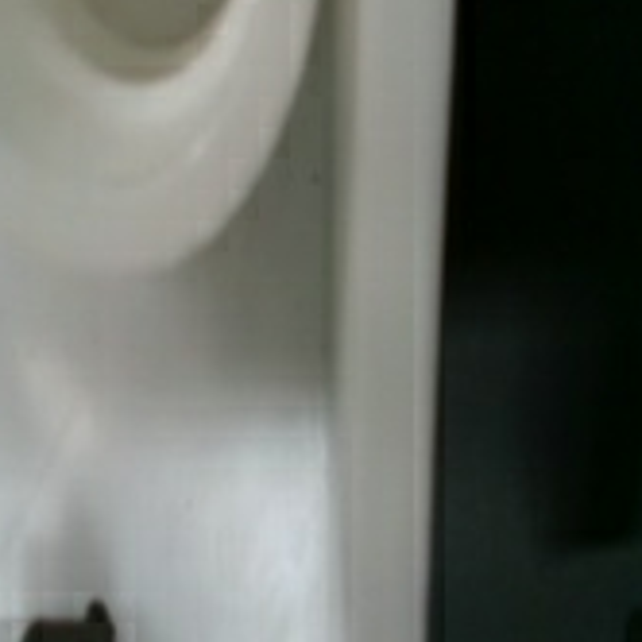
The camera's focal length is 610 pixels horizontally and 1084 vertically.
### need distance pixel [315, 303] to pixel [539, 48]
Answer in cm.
3.4

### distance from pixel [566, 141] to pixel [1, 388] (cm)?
7.7

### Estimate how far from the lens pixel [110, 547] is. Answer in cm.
8.8

